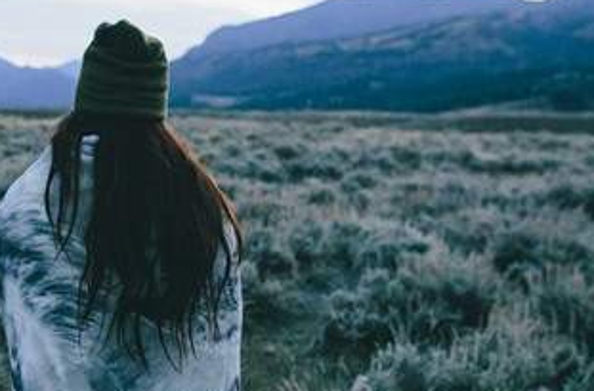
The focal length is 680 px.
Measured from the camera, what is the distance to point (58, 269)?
1750 millimetres

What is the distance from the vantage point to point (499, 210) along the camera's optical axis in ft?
39.4

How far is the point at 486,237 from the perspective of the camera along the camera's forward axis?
10.0m

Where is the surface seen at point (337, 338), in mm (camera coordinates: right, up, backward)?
(293, -1259, -6557)

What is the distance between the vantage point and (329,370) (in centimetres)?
592

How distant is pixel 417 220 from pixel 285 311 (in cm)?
459

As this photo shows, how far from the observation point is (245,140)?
2619 centimetres

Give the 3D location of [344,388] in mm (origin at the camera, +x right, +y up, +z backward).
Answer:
(288, -1385, -5394)

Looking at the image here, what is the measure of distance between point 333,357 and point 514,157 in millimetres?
16858

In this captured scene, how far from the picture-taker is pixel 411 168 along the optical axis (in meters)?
19.0

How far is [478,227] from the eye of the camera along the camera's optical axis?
34.4ft

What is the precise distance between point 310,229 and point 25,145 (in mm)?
14080

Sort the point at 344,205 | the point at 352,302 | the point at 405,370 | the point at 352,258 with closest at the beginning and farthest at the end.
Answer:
the point at 405,370, the point at 352,302, the point at 352,258, the point at 344,205

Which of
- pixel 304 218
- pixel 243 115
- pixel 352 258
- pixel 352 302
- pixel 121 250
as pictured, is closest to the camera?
pixel 121 250

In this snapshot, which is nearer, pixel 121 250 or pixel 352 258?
pixel 121 250

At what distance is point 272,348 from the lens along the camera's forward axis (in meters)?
6.34

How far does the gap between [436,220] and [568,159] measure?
12.7 m

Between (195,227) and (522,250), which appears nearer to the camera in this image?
(195,227)

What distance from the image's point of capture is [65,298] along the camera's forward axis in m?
1.74

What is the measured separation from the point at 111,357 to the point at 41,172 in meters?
0.55

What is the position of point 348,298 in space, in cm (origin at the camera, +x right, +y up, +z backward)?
(42, -96, -695)

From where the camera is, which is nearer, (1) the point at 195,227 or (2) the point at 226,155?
(1) the point at 195,227

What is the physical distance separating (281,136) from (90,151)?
2763cm
